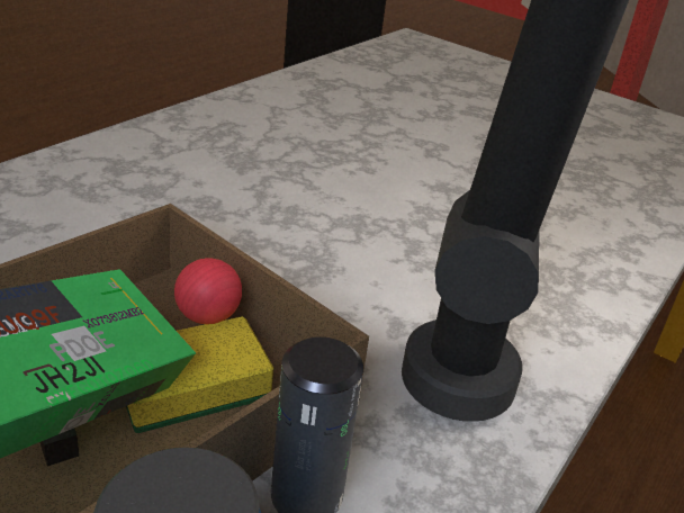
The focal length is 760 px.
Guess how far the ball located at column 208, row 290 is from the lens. about 629 mm
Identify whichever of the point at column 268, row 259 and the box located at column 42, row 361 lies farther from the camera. the point at column 268, row 259
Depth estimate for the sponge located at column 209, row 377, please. about 604 mm
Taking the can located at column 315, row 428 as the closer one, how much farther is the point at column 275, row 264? about 320 mm
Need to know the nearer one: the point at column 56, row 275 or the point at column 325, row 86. the point at column 56, row 275
